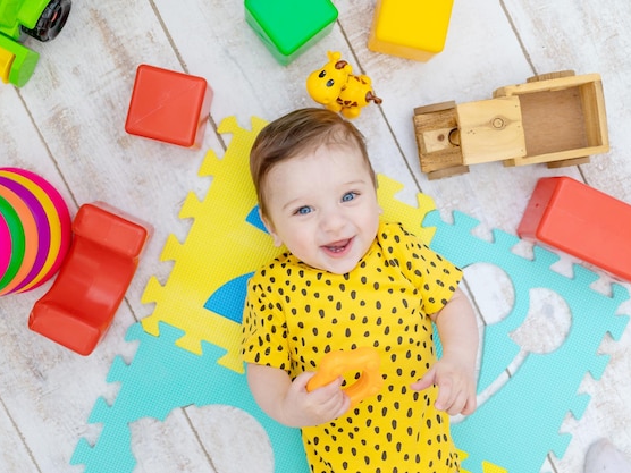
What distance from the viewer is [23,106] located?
991 millimetres

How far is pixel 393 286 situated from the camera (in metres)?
0.88

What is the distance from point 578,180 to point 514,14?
12.4 inches

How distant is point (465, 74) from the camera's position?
3.29ft

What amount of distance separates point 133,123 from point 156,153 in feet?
0.30

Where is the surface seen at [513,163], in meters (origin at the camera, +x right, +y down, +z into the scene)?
(0.33, -0.12, 0.94)

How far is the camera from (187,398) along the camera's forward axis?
101 cm

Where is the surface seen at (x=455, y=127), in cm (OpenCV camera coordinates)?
(24, -19, 97)

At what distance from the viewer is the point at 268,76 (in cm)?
99

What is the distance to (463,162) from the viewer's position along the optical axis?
921mm

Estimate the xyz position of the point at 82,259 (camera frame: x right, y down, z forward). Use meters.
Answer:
(-0.40, 0.04, 0.95)

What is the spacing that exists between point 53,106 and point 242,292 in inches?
18.4

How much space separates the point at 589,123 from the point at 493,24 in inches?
9.5

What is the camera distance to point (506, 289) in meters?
1.03

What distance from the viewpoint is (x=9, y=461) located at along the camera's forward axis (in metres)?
1.01

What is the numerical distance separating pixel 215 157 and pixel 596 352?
2.51ft

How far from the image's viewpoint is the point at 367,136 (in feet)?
3.30

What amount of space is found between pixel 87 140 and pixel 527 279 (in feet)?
2.70
